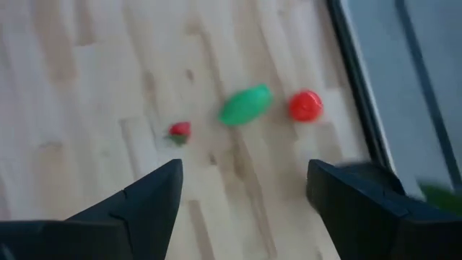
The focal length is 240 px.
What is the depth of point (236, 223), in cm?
38.4
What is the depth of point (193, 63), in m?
0.393
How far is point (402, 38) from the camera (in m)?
1.616
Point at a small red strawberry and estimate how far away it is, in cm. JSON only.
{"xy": [180, 128], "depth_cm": 35.5}
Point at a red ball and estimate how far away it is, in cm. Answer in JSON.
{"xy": [305, 105], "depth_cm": 37.5}
